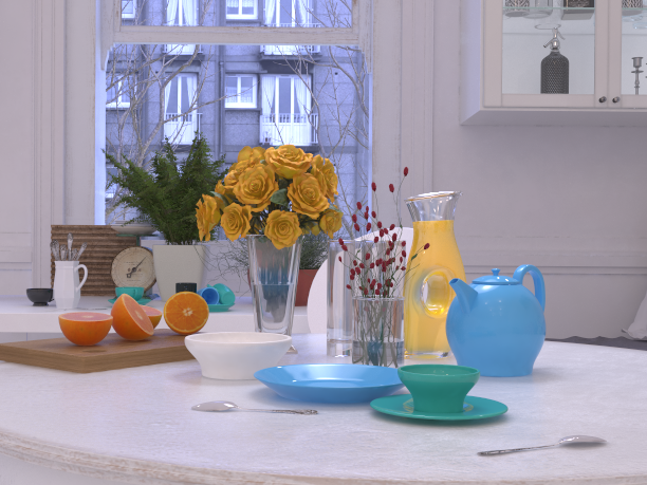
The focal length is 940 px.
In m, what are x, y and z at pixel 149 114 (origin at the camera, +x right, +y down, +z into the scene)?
(-1.25, -0.92, 6.73)

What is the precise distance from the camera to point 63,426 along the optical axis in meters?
0.92

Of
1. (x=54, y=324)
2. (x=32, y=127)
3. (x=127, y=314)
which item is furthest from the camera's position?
(x=32, y=127)

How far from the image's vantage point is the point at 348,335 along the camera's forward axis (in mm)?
1490

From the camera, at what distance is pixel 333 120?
22.2 ft

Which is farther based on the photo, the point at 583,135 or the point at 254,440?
the point at 583,135

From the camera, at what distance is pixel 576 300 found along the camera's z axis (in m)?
3.45

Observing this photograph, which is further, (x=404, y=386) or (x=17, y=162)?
(x=17, y=162)

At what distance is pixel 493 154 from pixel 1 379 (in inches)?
98.6

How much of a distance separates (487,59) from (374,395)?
2.17 meters

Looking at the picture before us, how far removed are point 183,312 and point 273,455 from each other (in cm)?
79

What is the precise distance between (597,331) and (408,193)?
856 millimetres

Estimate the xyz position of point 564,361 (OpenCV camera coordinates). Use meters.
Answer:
(0.37, 0.18, 1.46)

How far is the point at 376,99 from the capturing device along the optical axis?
346 centimetres

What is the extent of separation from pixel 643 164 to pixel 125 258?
1.89 meters

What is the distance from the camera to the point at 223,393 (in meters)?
1.13

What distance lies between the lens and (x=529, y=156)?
136 inches

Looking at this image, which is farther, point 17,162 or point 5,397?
point 17,162

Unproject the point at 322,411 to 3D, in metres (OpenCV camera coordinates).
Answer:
(0.00, 0.18, 1.02)

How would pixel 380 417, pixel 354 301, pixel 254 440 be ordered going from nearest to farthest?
pixel 254 440 → pixel 380 417 → pixel 354 301

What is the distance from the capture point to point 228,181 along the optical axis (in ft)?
4.96

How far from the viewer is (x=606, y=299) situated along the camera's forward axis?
345 centimetres

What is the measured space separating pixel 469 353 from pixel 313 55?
18.6ft
